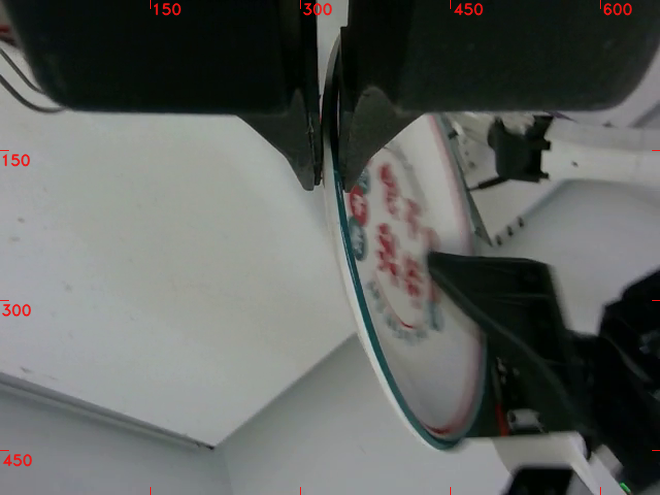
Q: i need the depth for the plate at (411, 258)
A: ~21.6 cm
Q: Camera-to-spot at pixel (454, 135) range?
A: ~63.9 cm
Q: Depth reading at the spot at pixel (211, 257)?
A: ~57.9 cm
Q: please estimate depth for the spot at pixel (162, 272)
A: ~56.0 cm
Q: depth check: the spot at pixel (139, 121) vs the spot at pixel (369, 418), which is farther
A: the spot at pixel (369, 418)
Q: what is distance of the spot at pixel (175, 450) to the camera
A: ~79.5 cm
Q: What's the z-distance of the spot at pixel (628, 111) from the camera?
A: ~79.3 cm
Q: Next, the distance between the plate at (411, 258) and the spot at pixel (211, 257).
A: ~41.8 cm
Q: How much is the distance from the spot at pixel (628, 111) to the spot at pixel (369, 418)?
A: ~79.8 cm
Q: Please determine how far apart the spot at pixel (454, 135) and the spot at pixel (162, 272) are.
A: ~48.5 cm
